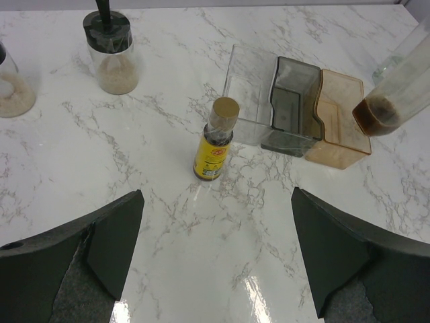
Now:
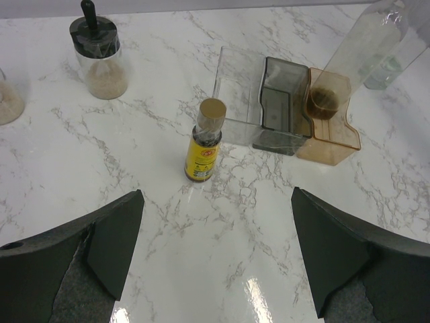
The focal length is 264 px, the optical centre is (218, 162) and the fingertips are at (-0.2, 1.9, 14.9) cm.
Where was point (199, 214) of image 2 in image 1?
[207, 213]
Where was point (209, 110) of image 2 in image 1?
[222, 109]
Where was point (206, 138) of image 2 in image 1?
[218, 137]
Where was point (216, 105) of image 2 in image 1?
[229, 105]
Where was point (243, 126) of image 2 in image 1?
[252, 126]
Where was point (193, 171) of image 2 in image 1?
[202, 170]
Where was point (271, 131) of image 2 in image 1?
[280, 132]
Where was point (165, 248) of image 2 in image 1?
[172, 246]
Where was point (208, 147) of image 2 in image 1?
[219, 146]
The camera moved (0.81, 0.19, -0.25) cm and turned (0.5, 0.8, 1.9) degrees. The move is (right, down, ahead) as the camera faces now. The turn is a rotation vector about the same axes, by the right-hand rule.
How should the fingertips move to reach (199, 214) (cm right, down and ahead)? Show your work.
In image 1: (207, 213)
Lens distortion: small
Without the rotation = (207, 213) rotated by (-0.5, -0.8, -1.9) degrees = (205, 216)
Disparity in x = 205 - 199 = 6 px, too small to triangulate
Estimated depth ≈ 37.9 cm
Right of the camera = (x - centre x) · depth / focal length = (199 - 218) · 37.9 / 264 = -2.7 cm
Down from the camera = (y - centre y) · depth / focal length = (214 - 162) · 37.9 / 264 = 7.5 cm
Offset = (right, down, depth) - fingertips = (-2.7, 7.5, 37.9) - (-0.2, 1.9, 14.9) = (-2.5, 5.6, 23.0) cm
Is that point where the fingertips would close? no
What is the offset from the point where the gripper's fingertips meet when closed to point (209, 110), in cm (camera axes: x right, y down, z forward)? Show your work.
In image 1: (222, 109)
Lens distortion: small
Without the rotation = (222, 109) rotated by (-0.5, -0.8, -1.9) degrees = (217, 111)
Disparity in x = 217 - 209 = 8 px, too small to triangulate
Estimated depth ≈ 27.7 cm
Right of the camera = (x - centre x) · depth / focal length = (209 - 218) · 27.7 / 264 = -0.9 cm
Down from the camera = (y - centre y) · depth / focal length = (110 - 162) · 27.7 / 264 = -5.5 cm
Offset = (right, down, depth) - fingertips = (-0.9, -5.5, 27.7) - (-0.2, 1.9, 14.9) = (-0.7, -7.4, 12.8) cm
Is that point where the fingertips would close? no
